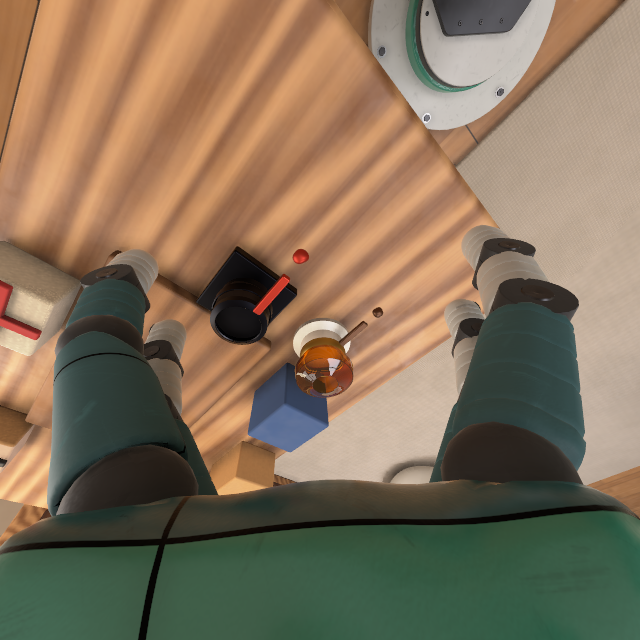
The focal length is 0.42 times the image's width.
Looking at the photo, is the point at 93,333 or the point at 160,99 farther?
the point at 160,99

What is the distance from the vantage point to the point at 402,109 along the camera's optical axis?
0.291m

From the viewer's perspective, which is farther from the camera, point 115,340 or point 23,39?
point 23,39

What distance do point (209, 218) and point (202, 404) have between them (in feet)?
1.076

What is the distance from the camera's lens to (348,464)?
2.111m

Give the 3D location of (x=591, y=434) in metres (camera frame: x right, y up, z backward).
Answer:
(1.930, -0.814, -2.032)

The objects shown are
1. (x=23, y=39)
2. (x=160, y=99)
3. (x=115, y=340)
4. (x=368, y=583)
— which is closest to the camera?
(x=368, y=583)

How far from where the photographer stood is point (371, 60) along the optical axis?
0.269m

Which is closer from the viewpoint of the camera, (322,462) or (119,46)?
(119,46)

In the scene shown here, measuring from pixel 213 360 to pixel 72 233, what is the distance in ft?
0.779

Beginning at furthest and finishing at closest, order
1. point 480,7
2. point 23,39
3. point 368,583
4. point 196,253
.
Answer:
1. point 23,39
2. point 480,7
3. point 196,253
4. point 368,583

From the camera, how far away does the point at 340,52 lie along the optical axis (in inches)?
10.34

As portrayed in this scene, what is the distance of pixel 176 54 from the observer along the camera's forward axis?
0.258 m

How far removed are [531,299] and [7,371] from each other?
699 millimetres

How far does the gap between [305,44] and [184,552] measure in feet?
1.169

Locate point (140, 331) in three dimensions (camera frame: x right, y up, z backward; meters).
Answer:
(-0.054, -0.003, -0.087)

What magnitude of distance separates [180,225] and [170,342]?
0.270 m

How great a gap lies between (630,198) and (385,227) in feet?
4.363

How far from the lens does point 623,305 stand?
1.362 m

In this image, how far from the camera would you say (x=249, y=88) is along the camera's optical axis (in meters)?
0.275

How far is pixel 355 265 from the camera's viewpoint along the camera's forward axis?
1.276 feet

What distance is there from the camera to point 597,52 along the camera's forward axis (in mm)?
818

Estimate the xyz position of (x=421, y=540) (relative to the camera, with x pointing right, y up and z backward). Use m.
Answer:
(0.010, -0.022, -0.029)
